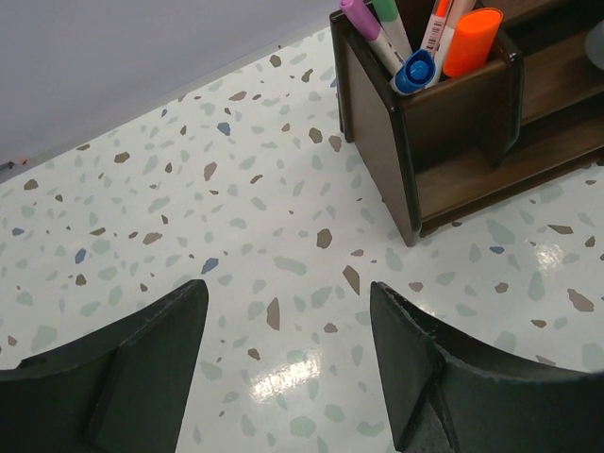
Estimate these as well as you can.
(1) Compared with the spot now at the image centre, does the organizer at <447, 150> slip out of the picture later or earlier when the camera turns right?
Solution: later
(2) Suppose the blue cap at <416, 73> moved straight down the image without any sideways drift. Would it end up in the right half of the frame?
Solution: yes
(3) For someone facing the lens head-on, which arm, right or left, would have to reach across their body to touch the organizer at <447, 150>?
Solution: right
